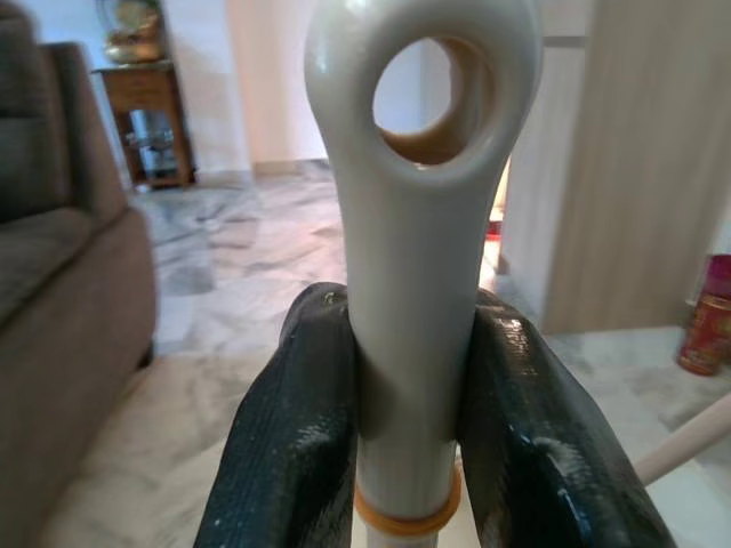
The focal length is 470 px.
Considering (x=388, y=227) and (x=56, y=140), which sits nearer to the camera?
(x=388, y=227)

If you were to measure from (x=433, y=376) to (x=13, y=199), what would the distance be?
3.325 ft

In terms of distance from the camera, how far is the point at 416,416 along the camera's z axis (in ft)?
0.256

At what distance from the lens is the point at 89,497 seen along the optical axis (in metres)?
0.895

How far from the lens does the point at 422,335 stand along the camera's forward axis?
0.069 m

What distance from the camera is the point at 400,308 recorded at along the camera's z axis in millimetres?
67

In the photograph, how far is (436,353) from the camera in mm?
72

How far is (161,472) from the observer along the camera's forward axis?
3.075 feet

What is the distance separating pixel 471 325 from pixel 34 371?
94.7 cm

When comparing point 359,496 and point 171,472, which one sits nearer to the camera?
point 359,496

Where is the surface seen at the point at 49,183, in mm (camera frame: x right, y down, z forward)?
(-601, -168, 866)

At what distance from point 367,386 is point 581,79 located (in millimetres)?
1108

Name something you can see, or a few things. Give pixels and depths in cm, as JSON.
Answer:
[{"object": "red can", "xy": [704, 330], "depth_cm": 108.6}]

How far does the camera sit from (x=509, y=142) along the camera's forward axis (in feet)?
0.208

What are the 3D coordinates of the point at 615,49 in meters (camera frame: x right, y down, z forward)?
(0.513, -0.467, 0.963)

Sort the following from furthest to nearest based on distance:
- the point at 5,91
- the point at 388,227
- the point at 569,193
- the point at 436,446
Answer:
the point at 569,193, the point at 5,91, the point at 436,446, the point at 388,227

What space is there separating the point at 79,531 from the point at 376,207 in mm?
1057

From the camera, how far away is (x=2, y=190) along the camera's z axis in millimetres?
823
